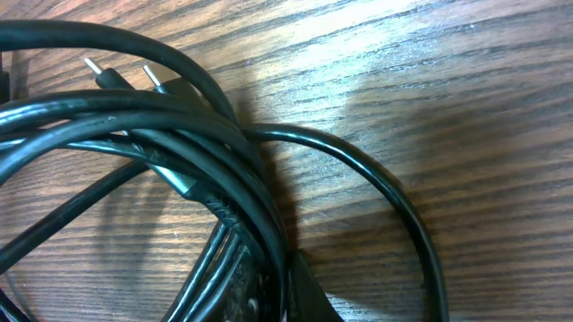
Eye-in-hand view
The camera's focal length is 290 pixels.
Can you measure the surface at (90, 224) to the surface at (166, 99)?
90 millimetres
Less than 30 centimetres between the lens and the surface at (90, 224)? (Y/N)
Y
